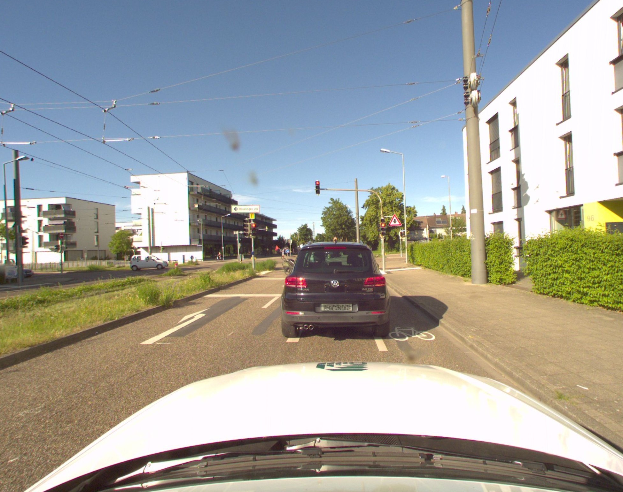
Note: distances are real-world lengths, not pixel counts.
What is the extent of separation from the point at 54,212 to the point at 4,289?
173 ft

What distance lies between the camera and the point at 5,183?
2361 cm

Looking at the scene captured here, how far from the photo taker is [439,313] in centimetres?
629

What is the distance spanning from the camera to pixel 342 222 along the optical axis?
65.9 metres

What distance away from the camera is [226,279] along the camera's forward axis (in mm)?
14265

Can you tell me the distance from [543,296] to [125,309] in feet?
33.1

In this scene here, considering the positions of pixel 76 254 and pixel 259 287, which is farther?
pixel 76 254

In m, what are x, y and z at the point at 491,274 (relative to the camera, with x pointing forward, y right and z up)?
(10.22, 6.24, -0.96)

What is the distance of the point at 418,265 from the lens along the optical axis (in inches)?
815

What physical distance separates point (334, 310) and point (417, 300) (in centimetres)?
405

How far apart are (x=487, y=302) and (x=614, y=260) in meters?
2.52

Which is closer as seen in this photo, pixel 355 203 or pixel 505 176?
pixel 505 176

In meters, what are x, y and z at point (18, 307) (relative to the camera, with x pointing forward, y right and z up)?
(10.20, -8.78, -1.82)

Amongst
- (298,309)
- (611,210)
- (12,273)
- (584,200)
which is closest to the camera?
(298,309)

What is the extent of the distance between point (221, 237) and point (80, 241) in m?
26.6

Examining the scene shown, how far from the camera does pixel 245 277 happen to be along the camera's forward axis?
52.4ft

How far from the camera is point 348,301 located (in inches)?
185

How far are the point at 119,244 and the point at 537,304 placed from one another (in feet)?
234

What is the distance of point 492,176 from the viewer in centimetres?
1670

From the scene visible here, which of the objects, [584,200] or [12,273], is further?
[12,273]

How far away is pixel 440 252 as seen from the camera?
49.3ft

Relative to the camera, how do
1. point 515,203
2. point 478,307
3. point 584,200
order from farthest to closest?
point 515,203
point 584,200
point 478,307

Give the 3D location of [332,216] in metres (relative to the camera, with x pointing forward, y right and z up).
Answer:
(67.65, 4.93, 6.46)
